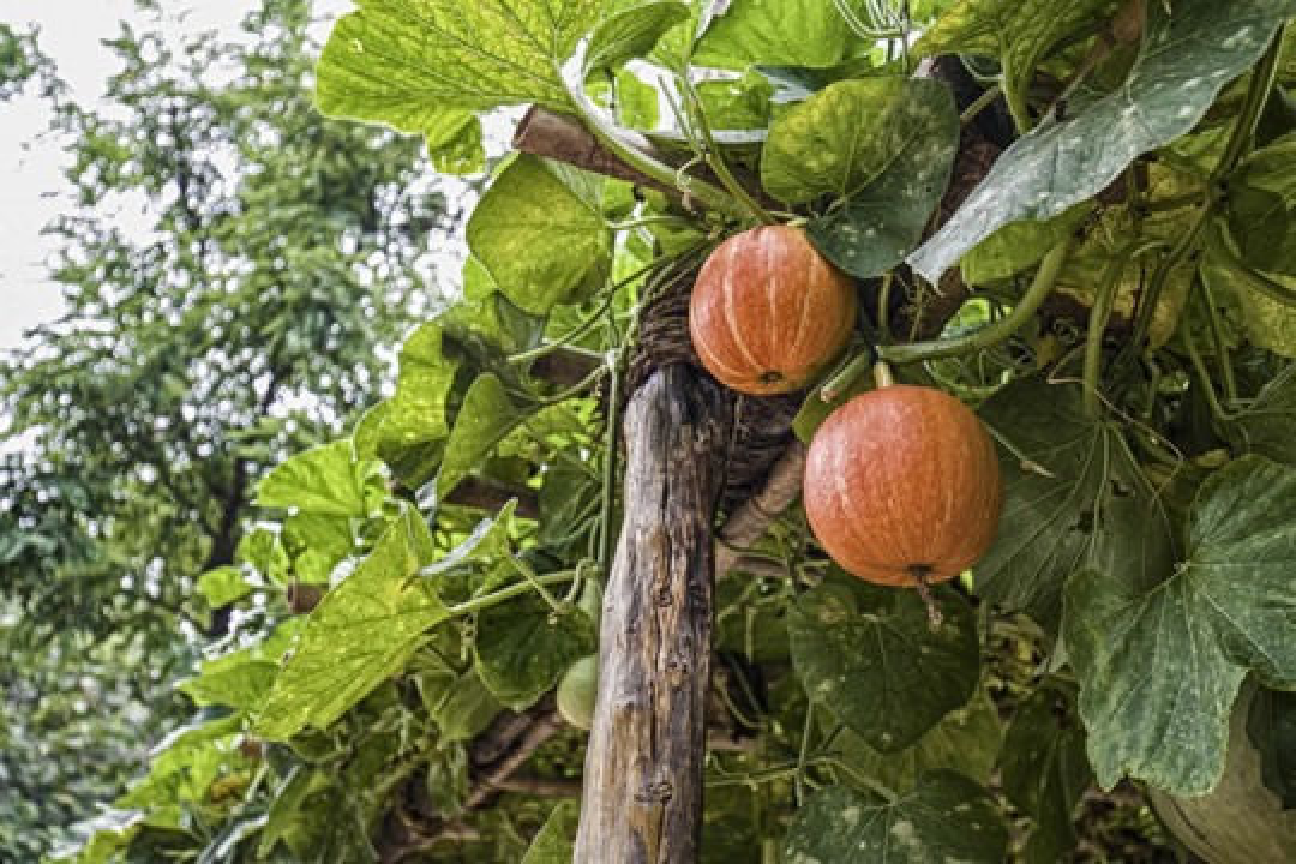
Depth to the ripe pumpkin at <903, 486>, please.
~1.19 metres
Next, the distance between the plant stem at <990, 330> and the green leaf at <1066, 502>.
~0.18 metres
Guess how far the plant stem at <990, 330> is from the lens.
~1.34 metres
